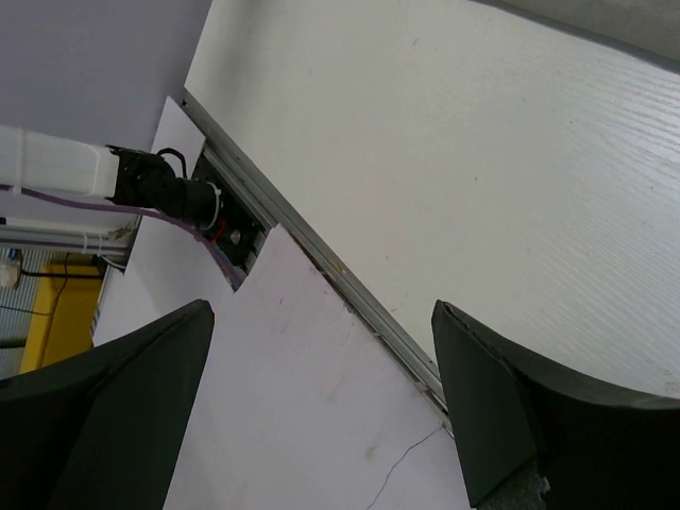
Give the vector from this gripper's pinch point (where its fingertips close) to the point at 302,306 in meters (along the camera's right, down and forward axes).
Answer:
(-0.034, 0.031, 0.294)

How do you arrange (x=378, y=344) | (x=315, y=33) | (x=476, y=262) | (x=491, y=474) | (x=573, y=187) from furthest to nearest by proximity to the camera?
(x=315, y=33) → (x=378, y=344) → (x=476, y=262) → (x=573, y=187) → (x=491, y=474)

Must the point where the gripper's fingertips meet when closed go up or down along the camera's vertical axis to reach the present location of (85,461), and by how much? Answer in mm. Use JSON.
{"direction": "down", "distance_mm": 20}

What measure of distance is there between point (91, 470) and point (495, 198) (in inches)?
11.40

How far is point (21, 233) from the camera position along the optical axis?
72.6cm

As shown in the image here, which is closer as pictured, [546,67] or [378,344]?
[546,67]

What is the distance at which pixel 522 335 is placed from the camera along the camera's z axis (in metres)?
0.28

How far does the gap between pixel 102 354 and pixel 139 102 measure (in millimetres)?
767

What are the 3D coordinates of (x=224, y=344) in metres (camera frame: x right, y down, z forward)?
(-0.154, 0.111, 0.554)

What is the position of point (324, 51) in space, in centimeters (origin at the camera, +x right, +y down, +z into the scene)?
(-1.7, -22.9, 45.1)

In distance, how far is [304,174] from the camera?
463mm

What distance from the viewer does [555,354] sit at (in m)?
0.27

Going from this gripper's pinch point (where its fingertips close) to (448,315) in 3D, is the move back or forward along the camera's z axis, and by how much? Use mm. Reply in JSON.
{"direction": "back", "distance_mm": 21}

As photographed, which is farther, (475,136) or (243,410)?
(243,410)

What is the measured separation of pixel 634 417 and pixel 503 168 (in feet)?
0.91

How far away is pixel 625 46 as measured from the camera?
0.822ft

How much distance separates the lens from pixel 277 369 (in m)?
0.47

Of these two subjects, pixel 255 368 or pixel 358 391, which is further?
pixel 255 368

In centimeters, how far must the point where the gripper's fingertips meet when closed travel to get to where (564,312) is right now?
19.0

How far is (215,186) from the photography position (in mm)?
564

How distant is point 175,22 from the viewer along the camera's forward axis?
687 millimetres

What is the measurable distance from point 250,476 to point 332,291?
259 millimetres

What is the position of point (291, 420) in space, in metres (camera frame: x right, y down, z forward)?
(-0.052, 0.170, 0.444)

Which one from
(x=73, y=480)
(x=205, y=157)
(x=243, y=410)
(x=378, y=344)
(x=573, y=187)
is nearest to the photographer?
(x=73, y=480)

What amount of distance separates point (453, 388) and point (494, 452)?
0.03 metres

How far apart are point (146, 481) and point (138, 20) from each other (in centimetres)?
76.1

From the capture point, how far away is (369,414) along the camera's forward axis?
0.37 m
